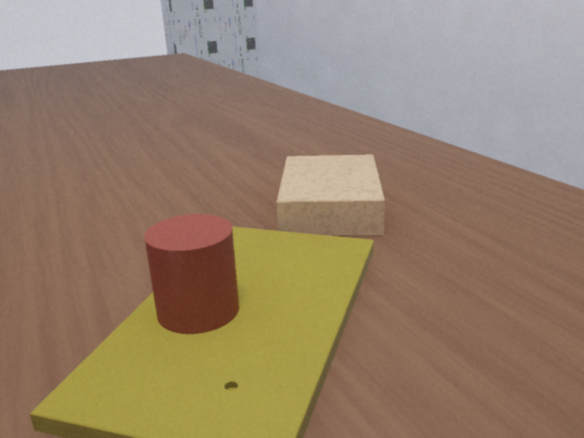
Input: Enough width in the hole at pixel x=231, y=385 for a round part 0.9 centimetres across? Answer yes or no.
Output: No
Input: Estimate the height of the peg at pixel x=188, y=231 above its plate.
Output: 4.5 centimetres
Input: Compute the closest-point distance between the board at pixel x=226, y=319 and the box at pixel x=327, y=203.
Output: 0.8 centimetres
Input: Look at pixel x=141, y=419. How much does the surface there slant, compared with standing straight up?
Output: 90°
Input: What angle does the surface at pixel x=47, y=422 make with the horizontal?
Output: 89°
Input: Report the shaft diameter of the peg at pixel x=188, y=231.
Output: 4.2 centimetres
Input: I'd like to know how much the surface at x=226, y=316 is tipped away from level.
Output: 90°
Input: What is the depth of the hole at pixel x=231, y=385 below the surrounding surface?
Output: 0.3 centimetres
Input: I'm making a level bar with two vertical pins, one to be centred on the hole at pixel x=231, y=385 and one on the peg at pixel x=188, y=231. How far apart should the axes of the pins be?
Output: 6.3 centimetres
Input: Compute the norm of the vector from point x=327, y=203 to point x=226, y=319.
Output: 12.8 centimetres
